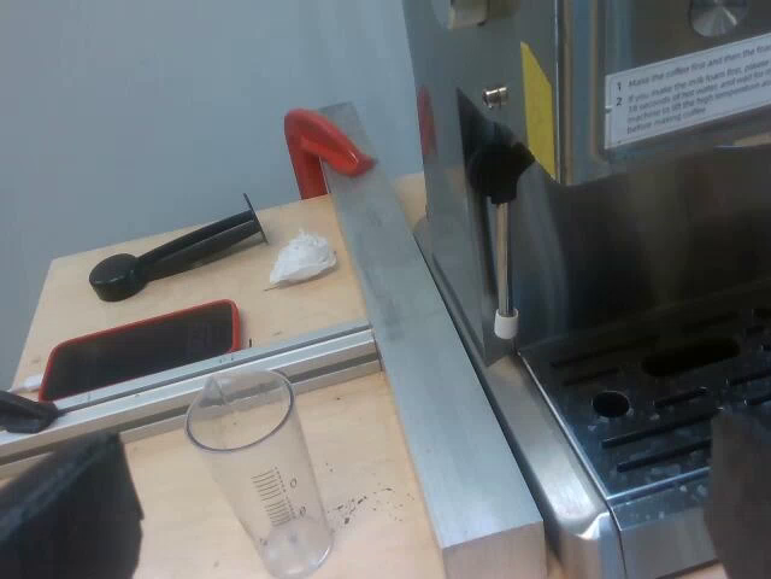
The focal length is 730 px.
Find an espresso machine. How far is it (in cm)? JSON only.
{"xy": [627, 241], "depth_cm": 40.2}
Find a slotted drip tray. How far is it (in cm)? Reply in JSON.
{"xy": [675, 398], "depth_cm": 38.3}
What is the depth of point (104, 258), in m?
0.69
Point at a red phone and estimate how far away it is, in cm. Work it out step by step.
Pixel: (140, 344)
Edge pixels: (44, 374), (239, 322)
Apparent size = sqrt((239 - 44)^2 + (374 - 322)^2) = 202 px
Physical size ≈ 14.7 cm
Distance from the camera = focal length * physical size / apparent size = 730 * 14.7 / 202 = 53.1 cm
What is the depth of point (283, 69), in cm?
97.6
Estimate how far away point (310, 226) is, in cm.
68.4
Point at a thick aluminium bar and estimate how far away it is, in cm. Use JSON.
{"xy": [410, 338], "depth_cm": 46.1}
